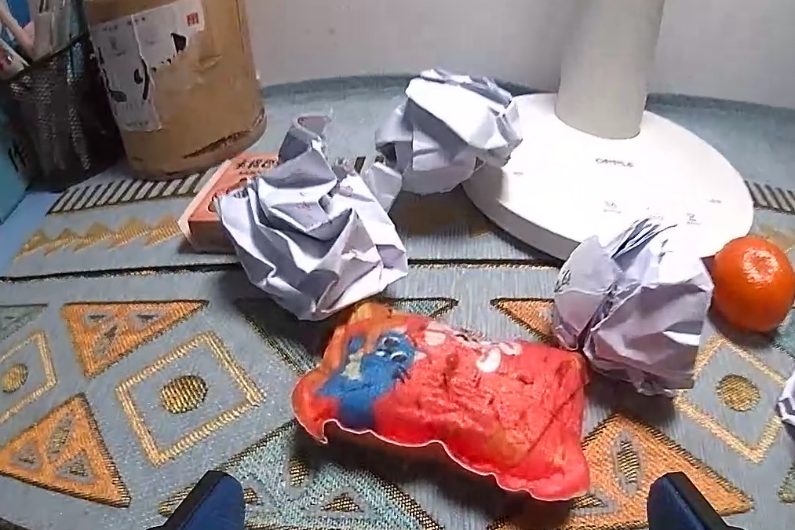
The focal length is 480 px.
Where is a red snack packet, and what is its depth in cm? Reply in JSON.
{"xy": [448, 408], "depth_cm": 12.5}
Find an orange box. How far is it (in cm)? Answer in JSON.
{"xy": [228, 196], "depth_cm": 15.4}
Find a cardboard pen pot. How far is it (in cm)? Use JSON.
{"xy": [177, 63], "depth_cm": 19.2}
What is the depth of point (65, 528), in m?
0.115
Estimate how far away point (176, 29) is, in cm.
17.9
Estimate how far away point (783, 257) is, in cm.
15.6
